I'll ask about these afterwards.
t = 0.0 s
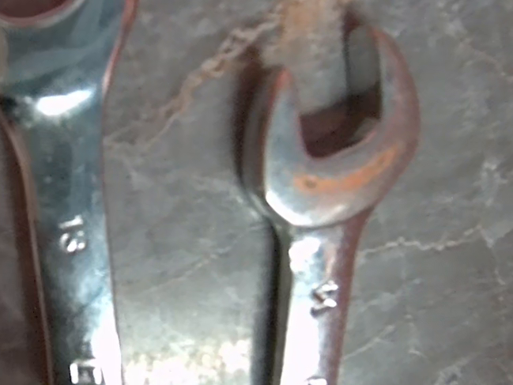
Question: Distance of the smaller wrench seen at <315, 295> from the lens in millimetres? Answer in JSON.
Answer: {"value_mm": 101}

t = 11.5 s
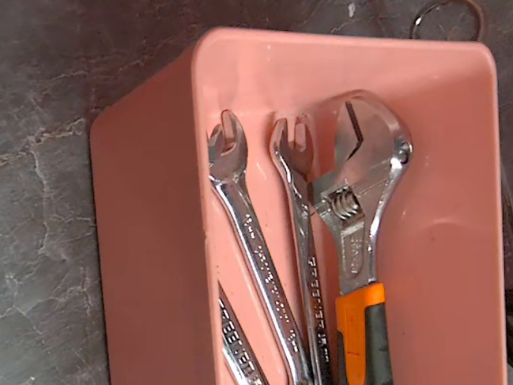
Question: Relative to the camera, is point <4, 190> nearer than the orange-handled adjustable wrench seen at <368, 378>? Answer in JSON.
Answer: {"value": true}

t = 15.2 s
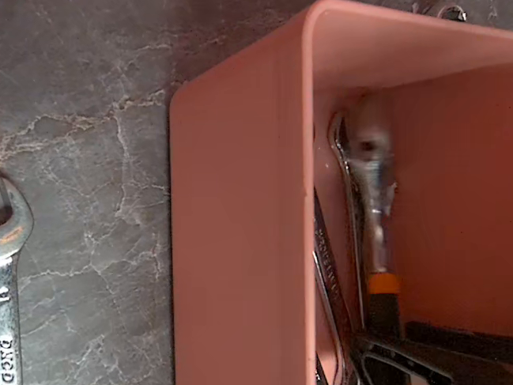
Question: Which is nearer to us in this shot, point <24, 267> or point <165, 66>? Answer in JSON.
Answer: {"value": "point <24, 267>"}

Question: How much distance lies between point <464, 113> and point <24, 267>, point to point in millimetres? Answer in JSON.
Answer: {"value_mm": 222}

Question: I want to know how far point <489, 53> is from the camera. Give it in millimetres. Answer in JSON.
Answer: {"value_mm": 264}

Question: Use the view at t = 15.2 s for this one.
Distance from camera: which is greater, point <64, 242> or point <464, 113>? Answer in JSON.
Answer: {"value": "point <464, 113>"}

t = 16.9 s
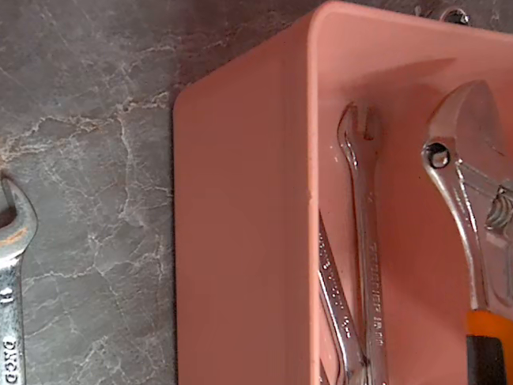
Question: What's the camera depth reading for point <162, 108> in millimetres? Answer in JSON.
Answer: {"value_mm": 240}

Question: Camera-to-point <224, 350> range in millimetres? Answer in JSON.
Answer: {"value_mm": 211}

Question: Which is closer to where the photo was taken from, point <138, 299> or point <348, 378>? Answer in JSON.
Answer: {"value": "point <138, 299>"}

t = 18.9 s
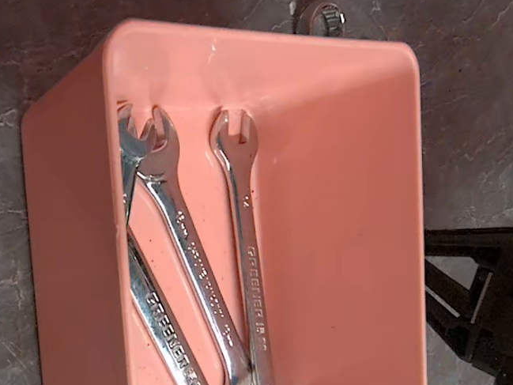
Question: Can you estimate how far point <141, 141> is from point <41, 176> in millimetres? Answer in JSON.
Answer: {"value_mm": 67}

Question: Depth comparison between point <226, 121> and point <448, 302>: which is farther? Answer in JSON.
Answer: {"value": "point <448, 302>"}

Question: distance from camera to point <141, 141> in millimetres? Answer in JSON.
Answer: {"value_mm": 251}

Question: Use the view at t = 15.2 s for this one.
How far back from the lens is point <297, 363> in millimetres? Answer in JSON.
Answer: {"value_mm": 178}

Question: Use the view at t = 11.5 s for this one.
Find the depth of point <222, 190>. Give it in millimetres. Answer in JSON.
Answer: {"value_mm": 266}

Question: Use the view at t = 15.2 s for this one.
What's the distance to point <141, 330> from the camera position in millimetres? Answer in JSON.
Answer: {"value_mm": 229}

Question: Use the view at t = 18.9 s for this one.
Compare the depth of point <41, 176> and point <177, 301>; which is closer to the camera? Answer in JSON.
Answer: {"value": "point <41, 176>"}

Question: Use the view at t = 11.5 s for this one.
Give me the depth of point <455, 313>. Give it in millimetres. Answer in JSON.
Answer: {"value_mm": 279}

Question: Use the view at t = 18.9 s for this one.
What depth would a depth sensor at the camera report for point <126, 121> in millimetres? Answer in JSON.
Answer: {"value_mm": 245}

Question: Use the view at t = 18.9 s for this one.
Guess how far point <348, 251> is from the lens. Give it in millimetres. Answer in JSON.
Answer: {"value_mm": 281}

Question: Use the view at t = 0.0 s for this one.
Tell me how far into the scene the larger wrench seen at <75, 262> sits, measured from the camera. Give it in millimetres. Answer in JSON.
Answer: {"value_mm": 77}

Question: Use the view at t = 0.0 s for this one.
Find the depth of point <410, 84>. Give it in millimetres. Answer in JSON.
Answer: {"value_mm": 99}

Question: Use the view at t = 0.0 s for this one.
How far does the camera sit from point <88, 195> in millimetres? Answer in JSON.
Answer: {"value_mm": 76}

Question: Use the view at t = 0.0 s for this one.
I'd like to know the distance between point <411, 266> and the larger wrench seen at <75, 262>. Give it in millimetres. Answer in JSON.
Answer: {"value_mm": 70}

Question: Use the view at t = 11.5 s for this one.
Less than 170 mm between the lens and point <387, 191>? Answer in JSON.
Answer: {"value": false}

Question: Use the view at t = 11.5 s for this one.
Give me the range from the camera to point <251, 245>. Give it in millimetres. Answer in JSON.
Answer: {"value_mm": 277}

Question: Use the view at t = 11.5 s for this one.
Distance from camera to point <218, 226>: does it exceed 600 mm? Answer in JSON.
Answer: {"value": false}

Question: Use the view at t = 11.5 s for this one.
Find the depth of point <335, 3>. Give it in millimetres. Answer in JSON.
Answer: {"value_mm": 336}

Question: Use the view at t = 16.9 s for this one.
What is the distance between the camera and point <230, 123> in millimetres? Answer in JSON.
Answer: {"value_mm": 207}

